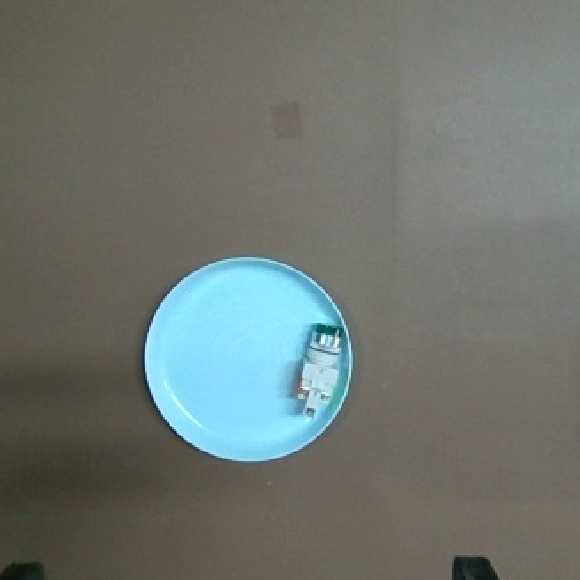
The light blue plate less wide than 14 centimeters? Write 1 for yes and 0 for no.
0
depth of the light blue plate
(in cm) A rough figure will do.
The distance from the camera to the light blue plate is 62 centimeters.
